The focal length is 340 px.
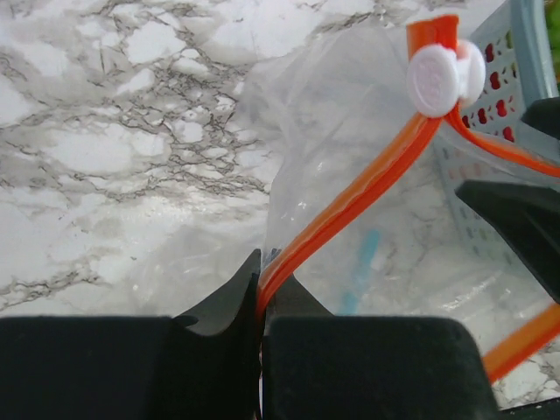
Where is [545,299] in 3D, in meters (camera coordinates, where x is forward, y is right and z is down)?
(0.406, 0.314, 0.102)

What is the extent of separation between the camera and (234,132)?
0.356 m

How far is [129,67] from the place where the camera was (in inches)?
13.44

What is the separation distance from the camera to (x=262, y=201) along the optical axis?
1.181ft

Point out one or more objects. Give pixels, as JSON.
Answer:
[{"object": "slider", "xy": [443, 77]}]

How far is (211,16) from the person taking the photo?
35.3 cm

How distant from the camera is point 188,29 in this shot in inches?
13.77

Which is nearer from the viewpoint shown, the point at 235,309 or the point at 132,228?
the point at 235,309

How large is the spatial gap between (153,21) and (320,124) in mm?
201

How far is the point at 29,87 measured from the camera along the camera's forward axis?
12.92 inches

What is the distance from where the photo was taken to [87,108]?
0.336 meters

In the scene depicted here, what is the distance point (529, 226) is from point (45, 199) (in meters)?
0.389

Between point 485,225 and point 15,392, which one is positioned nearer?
point 15,392

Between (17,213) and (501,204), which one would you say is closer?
(501,204)

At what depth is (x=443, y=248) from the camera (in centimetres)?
38.8

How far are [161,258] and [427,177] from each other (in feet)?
0.987

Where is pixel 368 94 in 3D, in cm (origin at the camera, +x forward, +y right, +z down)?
(37.9, 9.5, -13.3)

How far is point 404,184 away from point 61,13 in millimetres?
392
